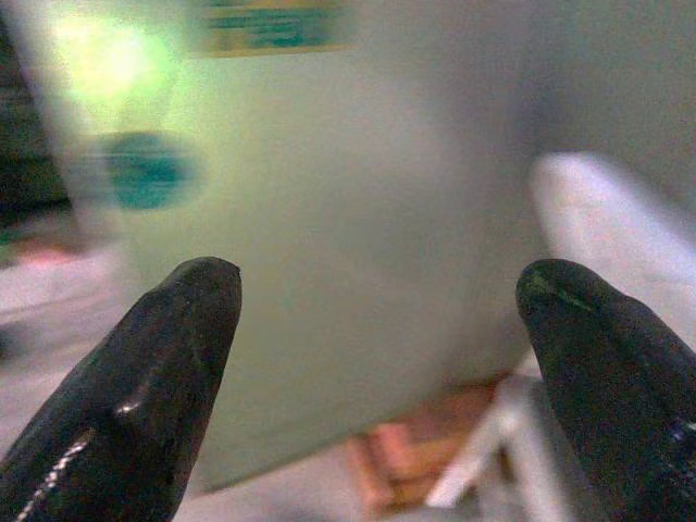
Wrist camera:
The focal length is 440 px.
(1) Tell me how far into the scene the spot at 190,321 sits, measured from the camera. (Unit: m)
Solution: 0.072 m.
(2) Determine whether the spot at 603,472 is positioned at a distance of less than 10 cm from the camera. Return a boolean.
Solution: True
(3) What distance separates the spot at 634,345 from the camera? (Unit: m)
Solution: 0.067 m.
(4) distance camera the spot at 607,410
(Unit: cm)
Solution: 7.0 cm.
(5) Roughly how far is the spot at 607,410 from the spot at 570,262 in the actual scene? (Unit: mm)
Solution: 32 mm.
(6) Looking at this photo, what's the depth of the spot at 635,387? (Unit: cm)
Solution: 6.5 cm.
